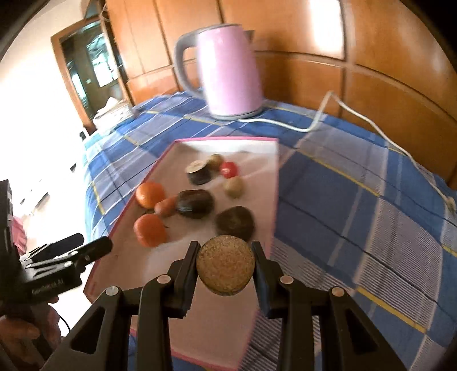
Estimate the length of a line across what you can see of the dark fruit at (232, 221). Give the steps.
Real span ≈ 4.3 cm
Edges: (215, 217), (255, 226)
Span in pixels = √((255 − 215)² + (226 − 217)²) = 41 px
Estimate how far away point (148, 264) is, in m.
0.178
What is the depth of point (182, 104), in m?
0.561
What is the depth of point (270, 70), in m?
0.395
